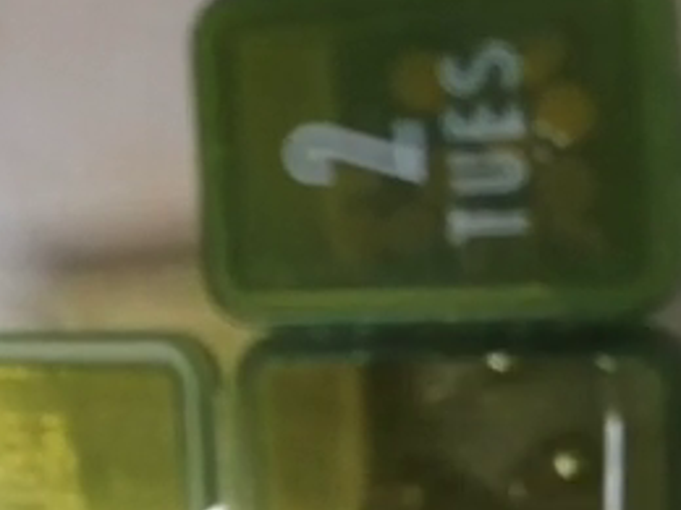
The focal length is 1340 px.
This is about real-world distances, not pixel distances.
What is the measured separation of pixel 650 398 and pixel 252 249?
34 millimetres

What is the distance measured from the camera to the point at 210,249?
0.112 metres

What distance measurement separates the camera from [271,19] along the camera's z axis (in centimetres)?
10.8

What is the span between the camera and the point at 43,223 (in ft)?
0.486

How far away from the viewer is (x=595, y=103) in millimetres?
96

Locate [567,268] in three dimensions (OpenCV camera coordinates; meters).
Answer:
(0.017, 0.001, 0.098)

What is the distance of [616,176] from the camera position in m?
0.096

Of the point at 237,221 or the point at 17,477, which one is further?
the point at 17,477

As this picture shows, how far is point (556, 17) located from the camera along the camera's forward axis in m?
0.097

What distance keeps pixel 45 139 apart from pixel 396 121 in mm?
58

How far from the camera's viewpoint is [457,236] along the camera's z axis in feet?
0.334

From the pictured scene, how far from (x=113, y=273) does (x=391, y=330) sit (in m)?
0.047

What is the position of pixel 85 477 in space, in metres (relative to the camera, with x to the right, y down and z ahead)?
(-0.025, 0.022, 0.127)

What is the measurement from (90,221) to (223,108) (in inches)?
1.59

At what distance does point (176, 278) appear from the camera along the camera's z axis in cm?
14.1

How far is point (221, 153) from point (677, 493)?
46 mm

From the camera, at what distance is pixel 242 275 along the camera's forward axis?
11.1cm

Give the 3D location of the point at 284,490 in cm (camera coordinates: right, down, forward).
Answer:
(-0.5, 2.0, 11.3)

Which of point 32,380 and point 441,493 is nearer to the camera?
point 441,493

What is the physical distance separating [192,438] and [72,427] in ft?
0.047
